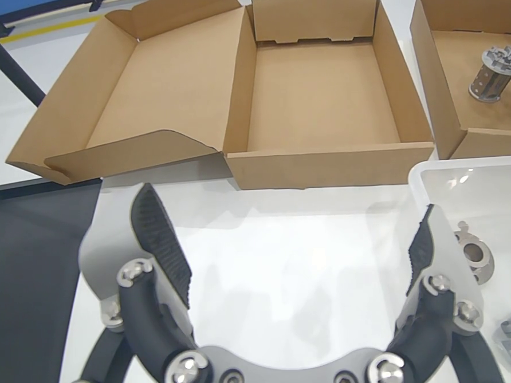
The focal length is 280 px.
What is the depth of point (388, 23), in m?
0.38
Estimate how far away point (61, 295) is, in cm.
29.9
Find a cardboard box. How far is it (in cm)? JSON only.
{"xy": [304, 91], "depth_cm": 40.2}
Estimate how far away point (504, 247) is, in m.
0.27
